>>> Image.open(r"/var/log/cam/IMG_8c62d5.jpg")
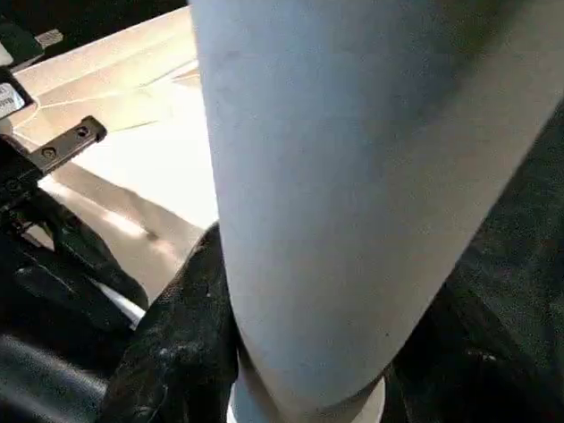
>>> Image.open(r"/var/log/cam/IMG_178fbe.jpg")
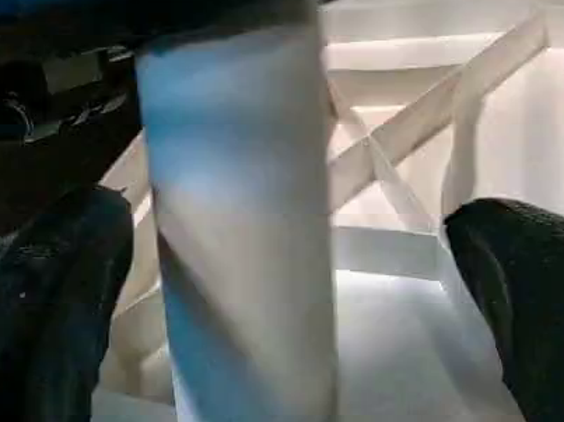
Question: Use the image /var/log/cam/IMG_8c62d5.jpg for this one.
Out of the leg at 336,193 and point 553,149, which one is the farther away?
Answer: The more distant is point 553,149.

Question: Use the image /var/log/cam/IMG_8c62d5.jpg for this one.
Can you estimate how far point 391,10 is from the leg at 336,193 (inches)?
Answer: 0.9 inches or so.

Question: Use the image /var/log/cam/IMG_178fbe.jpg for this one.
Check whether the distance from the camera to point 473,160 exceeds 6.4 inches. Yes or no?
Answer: yes

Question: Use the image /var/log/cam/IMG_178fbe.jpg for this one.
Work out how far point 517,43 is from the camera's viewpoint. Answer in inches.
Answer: Roughly 16.5 inches.

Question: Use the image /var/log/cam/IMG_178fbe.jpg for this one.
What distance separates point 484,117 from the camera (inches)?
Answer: The depth is 15.4 inches.

